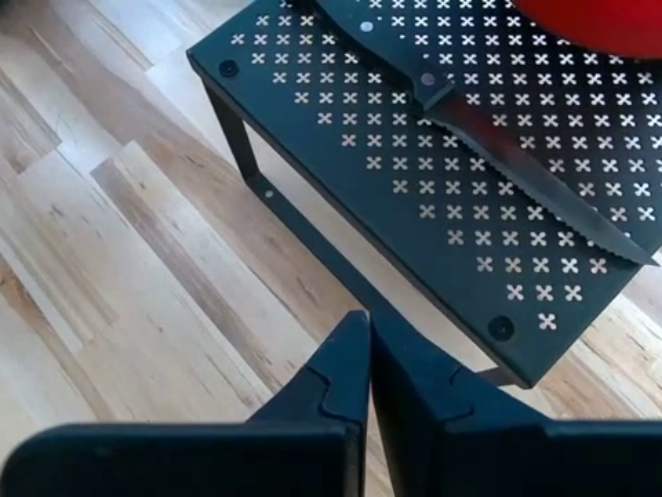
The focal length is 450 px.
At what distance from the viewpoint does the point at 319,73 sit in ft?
0.700

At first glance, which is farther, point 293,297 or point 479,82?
point 293,297

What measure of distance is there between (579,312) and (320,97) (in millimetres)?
144

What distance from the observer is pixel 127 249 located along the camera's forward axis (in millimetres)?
337

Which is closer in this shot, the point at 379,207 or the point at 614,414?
the point at 379,207

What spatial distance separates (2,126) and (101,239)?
146 mm

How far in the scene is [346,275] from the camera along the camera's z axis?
1.057 ft

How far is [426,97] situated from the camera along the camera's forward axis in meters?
0.194

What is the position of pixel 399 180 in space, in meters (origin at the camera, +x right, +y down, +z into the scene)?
(0.030, -0.030, 0.195)

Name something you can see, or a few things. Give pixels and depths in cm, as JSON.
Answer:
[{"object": "black rack", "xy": [488, 207], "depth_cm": 18.9}]

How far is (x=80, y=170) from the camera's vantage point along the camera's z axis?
0.360 meters

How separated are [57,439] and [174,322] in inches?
11.82

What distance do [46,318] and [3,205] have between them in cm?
10.5

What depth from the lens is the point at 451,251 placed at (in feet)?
0.603

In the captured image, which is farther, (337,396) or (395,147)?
(395,147)

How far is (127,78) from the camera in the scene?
0.386 m

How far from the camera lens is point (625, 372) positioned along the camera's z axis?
0.963 ft

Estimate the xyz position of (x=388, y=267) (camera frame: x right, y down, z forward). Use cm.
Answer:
(4.1, 1.3, 32.3)
